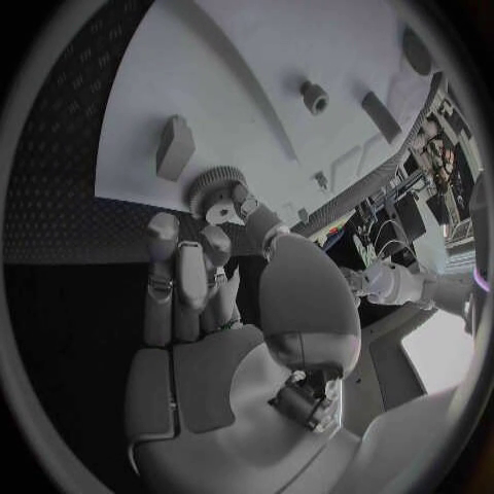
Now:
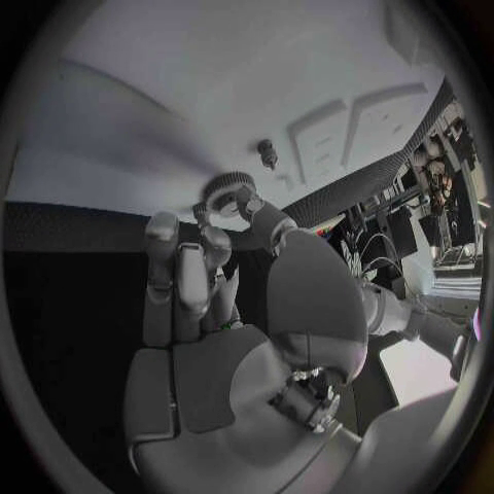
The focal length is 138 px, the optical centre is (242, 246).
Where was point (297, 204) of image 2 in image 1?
[323, 207]
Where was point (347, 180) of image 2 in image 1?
[358, 183]
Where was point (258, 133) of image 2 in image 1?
[318, 169]
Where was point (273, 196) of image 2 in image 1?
[312, 203]
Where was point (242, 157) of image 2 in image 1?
[306, 182]
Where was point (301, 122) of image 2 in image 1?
[338, 160]
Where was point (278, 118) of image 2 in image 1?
[329, 160]
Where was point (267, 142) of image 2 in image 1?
[321, 173]
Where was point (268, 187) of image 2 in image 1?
[311, 198]
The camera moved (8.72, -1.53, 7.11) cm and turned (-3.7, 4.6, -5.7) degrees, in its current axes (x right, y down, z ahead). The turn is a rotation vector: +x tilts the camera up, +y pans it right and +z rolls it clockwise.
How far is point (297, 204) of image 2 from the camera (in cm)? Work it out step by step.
In image 1: (323, 207)
Lens distortion: too large to triangulate
Estimated depth ~ 28.3 cm
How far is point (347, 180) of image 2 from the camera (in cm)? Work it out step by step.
In image 1: (358, 183)
Lens distortion: too large to triangulate
Estimated depth ~ 22.6 cm
